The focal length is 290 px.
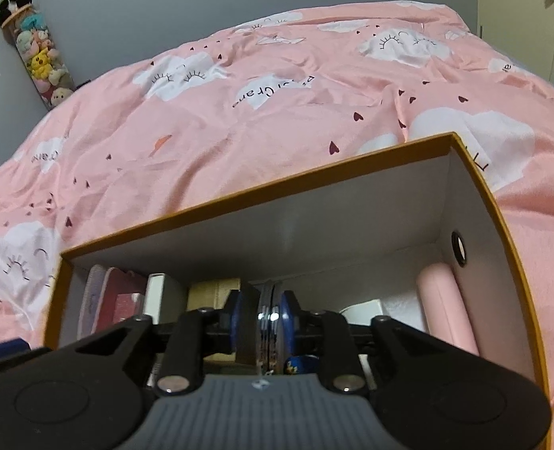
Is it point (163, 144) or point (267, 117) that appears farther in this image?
point (163, 144)

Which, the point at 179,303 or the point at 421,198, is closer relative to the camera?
the point at 421,198

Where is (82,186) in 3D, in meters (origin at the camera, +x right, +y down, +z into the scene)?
(-0.348, -0.071, 0.453)

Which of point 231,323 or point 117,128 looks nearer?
point 231,323

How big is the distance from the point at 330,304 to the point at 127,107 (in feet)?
1.972

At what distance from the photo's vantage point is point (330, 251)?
20.9 cm

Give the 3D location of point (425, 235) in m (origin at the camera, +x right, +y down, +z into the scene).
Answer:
(0.107, 0.008, 0.198)

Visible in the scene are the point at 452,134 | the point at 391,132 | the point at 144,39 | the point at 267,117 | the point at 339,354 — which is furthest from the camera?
the point at 144,39

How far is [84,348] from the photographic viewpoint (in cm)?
6.3

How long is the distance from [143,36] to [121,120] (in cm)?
151.0

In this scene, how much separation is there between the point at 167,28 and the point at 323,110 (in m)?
1.830

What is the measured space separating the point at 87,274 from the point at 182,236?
0.403 feet

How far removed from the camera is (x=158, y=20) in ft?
4.842

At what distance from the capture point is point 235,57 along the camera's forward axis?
0.667 m

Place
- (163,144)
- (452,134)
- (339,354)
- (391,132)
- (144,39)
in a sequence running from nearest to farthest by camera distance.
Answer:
(339,354)
(452,134)
(391,132)
(163,144)
(144,39)

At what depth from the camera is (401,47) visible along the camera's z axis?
51.8cm

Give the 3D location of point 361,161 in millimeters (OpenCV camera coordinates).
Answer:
(40, -30, 137)

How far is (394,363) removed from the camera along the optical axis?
0.064 metres

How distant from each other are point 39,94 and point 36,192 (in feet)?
5.915

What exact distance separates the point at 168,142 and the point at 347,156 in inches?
11.56

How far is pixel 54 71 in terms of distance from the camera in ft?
4.670

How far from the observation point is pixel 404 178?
14.7 centimetres

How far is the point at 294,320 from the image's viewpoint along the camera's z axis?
0.099 meters
